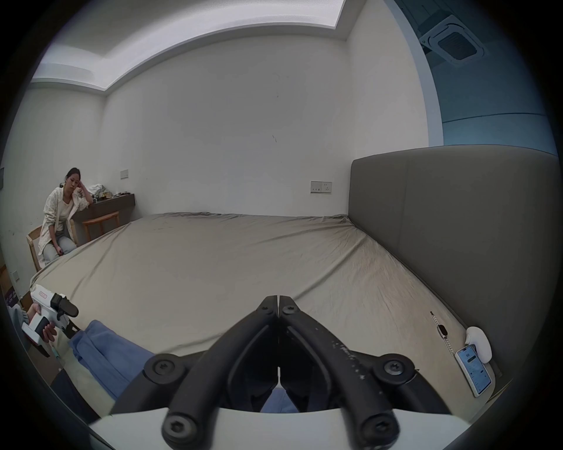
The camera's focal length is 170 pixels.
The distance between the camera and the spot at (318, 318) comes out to 38 cm.
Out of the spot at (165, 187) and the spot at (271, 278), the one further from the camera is the spot at (165, 187).
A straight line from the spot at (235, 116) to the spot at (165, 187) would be 97 cm long.
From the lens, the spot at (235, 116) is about 119 cm away.
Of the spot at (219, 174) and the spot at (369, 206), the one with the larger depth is the spot at (219, 174).
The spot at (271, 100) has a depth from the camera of 115 cm.
